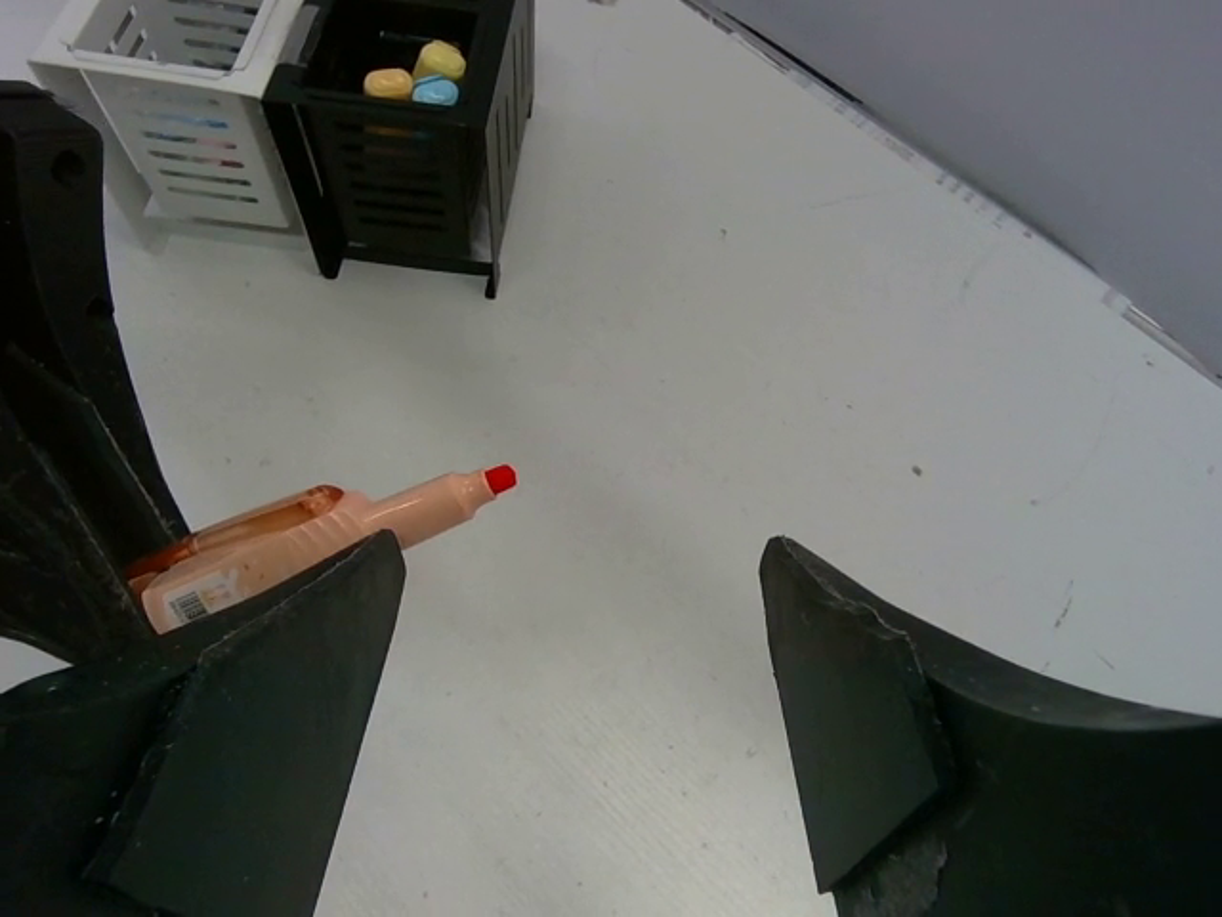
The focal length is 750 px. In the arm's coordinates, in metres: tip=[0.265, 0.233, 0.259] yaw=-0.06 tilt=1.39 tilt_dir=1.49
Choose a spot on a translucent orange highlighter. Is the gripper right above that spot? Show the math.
Translucent orange highlighter: at (243, 554)
Spot straight below the gripper: (547, 744)
Offset right in the image: about -0.068 m
Offset up in the image: about -0.001 m
Image right, in the arm's axes = (cos(yaw), sin(yaw)) = (cos(-0.06), sin(-0.06)) = (0.998, -0.060)
Image up, in the arm's axes = (-sin(yaw), cos(yaw)) = (0.060, 0.998)
Move = offset right * image right + offset up * image up = -0.068 * (0.998, -0.060) + (-0.001) * (0.060, 0.998) = (-0.068, 0.003) m
New position = tip + move = (0.265, 0.233) + (-0.068, 0.003) = (0.197, 0.236) m
Distance to move = sqrt((-0.068)^2 + 0.003^2) = 0.068 m
Lined up (within 0.02 m)? 0.068 >= 0.02, so no
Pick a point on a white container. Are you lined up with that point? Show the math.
White container: at (167, 75)
Spot straight below the gripper: (547, 744)
Offset right in the image: about -0.199 m
Offset up in the image: about 0.274 m
Image right, in the arm's axes = (cos(yaw), sin(yaw)) = (cos(-0.06), sin(-0.06)) = (0.998, -0.060)
Image up, in the arm's axes = (-sin(yaw), cos(yaw)) = (0.060, 0.998)
Move = offset right * image right + offset up * image up = -0.199 * (0.998, -0.060) + 0.274 * (0.060, 0.998) = (-0.182, 0.285) m
New position = tip + move = (0.265, 0.233) + (-0.182, 0.285) = (0.083, 0.518) m
Distance to move = sqrt((-0.182)^2 + 0.285^2) = 0.338 m
Lined up (within 0.02 m)? 0.338 >= 0.02, so no
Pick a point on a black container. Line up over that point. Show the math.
Black container: at (401, 182)
Spot straight below the gripper: (547, 744)
Offset right in the image: about -0.095 m
Offset up in the image: about 0.272 m
Image right, in the arm's axes = (cos(yaw), sin(yaw)) = (cos(-0.06), sin(-0.06)) = (0.998, -0.060)
Image up, in the arm's axes = (-sin(yaw), cos(yaw)) = (0.060, 0.998)
Move = offset right * image right + offset up * image up = -0.095 * (0.998, -0.060) + 0.272 * (0.060, 0.998) = (-0.078, 0.277) m
New position = tip + move = (0.265, 0.233) + (-0.078, 0.277) = (0.187, 0.510) m
Distance to move = sqrt((-0.078)^2 + 0.277^2) = 0.288 m
Lined up already (within 0.02 m)? 0.288 >= 0.02, so no
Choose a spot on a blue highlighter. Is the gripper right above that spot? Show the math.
Blue highlighter: at (434, 90)
Spot straight below the gripper: (547, 744)
Offset right in the image: about -0.074 m
Offset up in the image: about 0.279 m
Image right, in the arm's axes = (cos(yaw), sin(yaw)) = (cos(-0.06), sin(-0.06)) = (0.998, -0.060)
Image up, in the arm's axes = (-sin(yaw), cos(yaw)) = (0.060, 0.998)
Move = offset right * image right + offset up * image up = -0.074 * (0.998, -0.060) + 0.279 * (0.060, 0.998) = (-0.057, 0.283) m
New position = tip + move = (0.265, 0.233) + (-0.057, 0.283) = (0.208, 0.516) m
Distance to move = sqrt((-0.057)^2 + 0.283^2) = 0.289 m
Lined up (within 0.02 m)? 0.289 >= 0.02, so no
